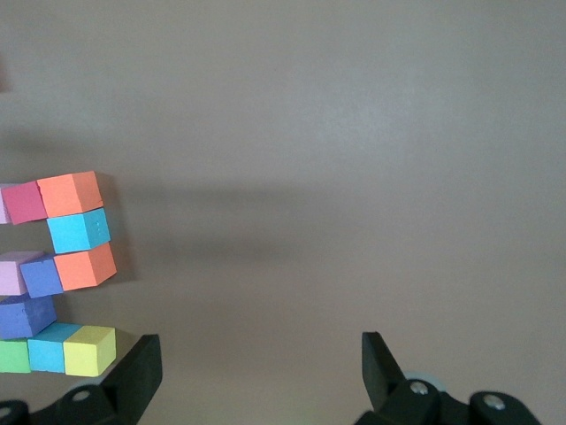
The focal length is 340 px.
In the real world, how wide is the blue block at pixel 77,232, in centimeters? My estimate is 5.6 centimeters.
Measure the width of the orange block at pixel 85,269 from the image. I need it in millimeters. 58 millimeters wide.
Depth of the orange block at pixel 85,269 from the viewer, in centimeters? Approximately 54.4 centimeters.
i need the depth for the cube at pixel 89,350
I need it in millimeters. The cube at pixel 89,350 sits about 575 millimeters away.
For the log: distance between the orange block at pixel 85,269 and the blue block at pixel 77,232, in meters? Best guess: 0.061 meters.
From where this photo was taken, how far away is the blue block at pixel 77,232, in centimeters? Estimated at 53.5 centimeters.
